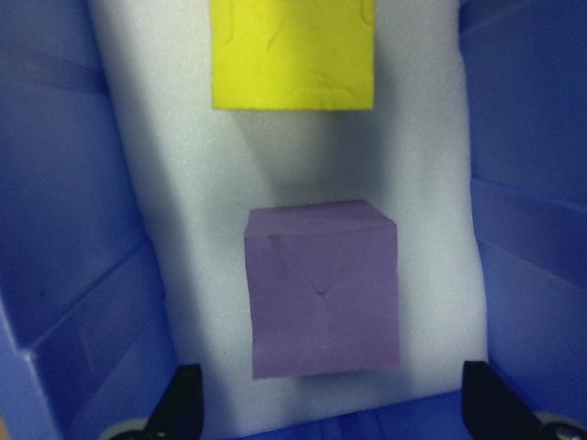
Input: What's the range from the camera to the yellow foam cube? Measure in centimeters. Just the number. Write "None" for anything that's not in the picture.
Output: 14.7
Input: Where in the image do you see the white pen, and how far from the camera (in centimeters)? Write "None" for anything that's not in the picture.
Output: None
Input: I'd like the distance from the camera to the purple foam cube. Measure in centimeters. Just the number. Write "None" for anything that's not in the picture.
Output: 16.5
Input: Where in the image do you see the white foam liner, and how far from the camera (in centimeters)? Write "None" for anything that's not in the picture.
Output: column 147, row 137, 21.3 cm
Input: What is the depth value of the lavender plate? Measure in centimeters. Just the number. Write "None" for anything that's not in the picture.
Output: None
